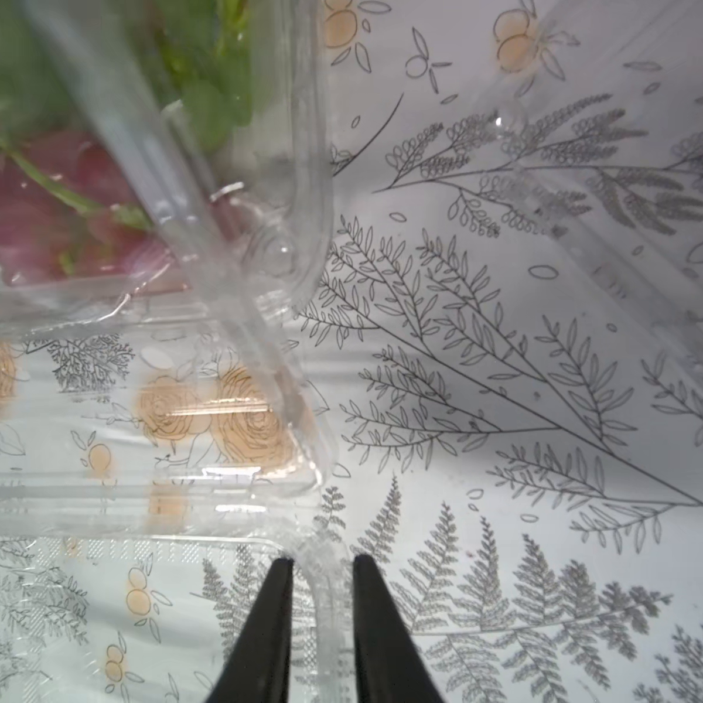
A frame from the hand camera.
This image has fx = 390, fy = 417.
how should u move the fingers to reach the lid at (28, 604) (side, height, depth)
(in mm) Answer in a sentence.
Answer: Head 144mm to the left, 103mm down and 59mm forward.
